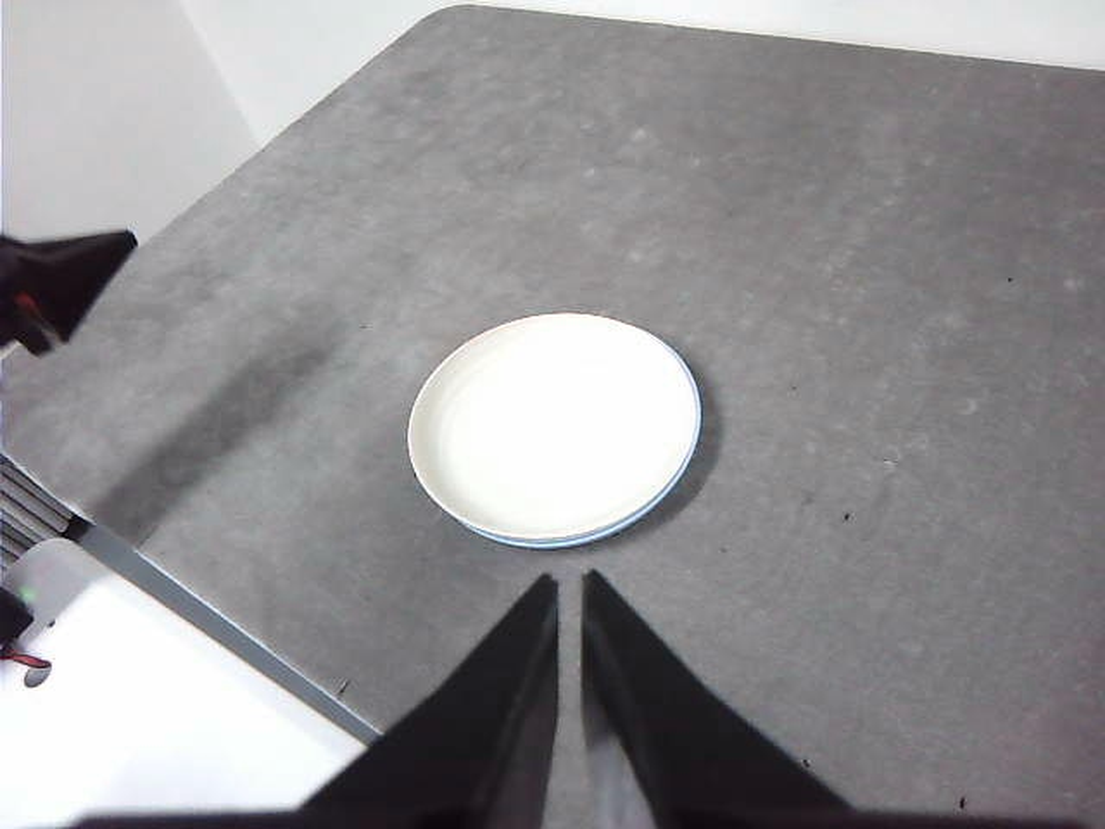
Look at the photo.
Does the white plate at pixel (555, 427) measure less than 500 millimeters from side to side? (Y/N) Y
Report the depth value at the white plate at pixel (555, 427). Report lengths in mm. 564 millimeters
